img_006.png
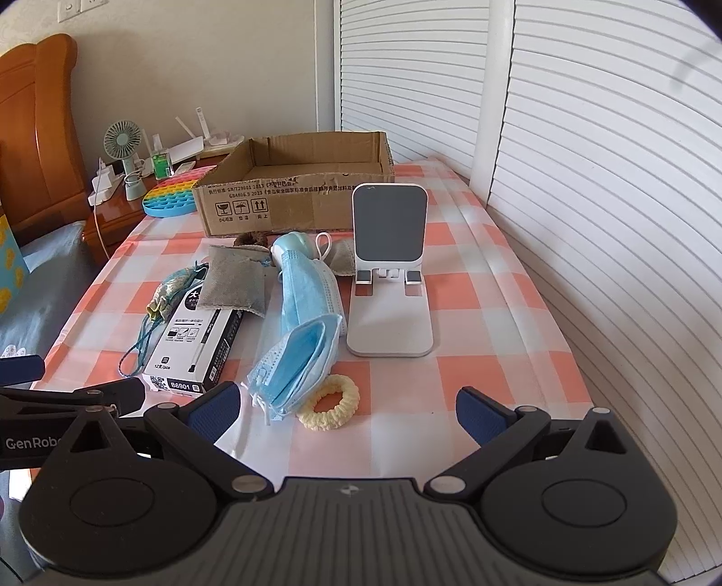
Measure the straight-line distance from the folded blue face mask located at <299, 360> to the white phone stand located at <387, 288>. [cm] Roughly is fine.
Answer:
13 cm
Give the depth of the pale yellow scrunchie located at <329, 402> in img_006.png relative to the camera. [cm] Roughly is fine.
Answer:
24 cm
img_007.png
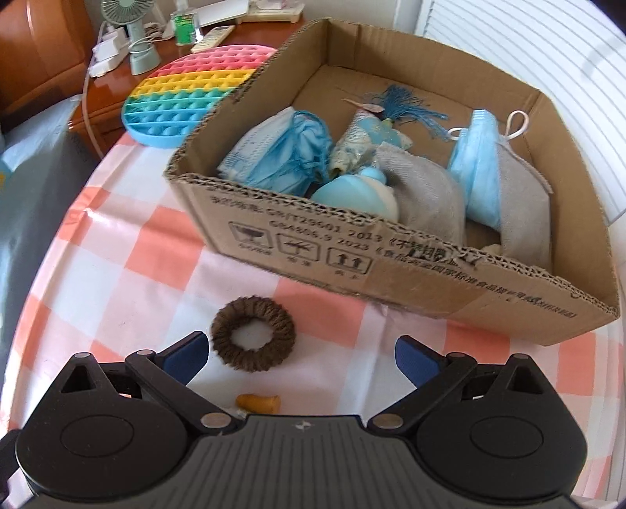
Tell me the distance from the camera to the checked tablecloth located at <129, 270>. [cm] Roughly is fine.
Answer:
18 cm
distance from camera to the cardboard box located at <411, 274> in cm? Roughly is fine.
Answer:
13 cm
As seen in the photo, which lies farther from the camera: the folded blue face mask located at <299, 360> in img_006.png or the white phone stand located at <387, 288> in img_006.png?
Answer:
the white phone stand
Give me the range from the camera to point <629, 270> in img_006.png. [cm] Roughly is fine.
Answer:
31 cm
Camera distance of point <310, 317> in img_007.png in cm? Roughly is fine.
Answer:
17 cm
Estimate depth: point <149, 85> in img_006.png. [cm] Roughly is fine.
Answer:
74 cm
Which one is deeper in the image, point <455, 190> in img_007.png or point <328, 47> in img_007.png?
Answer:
point <328, 47> in img_007.png
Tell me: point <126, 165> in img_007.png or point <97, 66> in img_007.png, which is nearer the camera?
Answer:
point <126, 165> in img_007.png
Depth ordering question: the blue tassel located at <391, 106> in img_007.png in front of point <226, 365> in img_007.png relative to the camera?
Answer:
no
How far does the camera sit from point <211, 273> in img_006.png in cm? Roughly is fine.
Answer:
31 cm
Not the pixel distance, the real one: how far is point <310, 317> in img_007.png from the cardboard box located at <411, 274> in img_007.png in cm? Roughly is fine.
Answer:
7 cm
